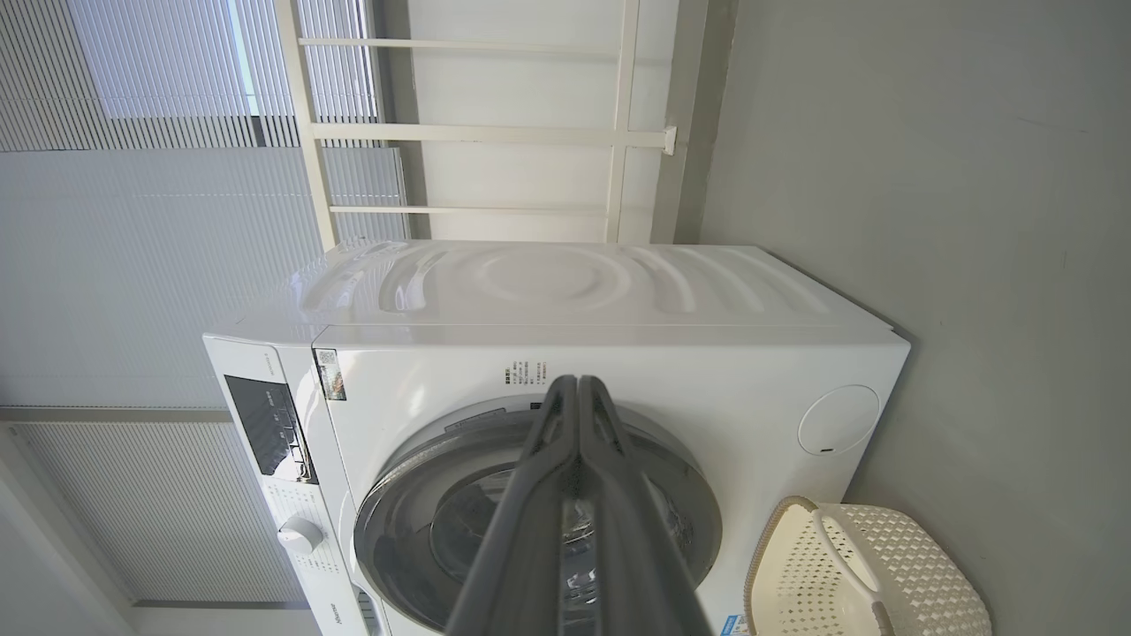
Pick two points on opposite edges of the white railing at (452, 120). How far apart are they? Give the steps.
Physical size ≈ 81.2 cm
Opposite edges: (297, 125), (628, 115)
Apparent size = sqrt((628 - 297)^2 + (125 - 115)^2) = 331 px
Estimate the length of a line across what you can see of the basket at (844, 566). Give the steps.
Physical size ≈ 23.7 cm
Opposite edges: (751, 566), (954, 566)
Apparent size = 954 - 751 = 203 px
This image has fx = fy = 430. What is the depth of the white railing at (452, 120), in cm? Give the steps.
Distance = focal length * physical size / apparent size = 430 * 81.2 / 331 = 105.5 cm
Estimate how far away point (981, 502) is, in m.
0.409
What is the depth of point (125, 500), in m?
1.716
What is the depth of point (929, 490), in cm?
47.2
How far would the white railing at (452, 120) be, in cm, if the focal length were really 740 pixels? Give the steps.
Distance = focal length * physical size / apparent size = 740 * 81.2 / 331 = 181.5 cm
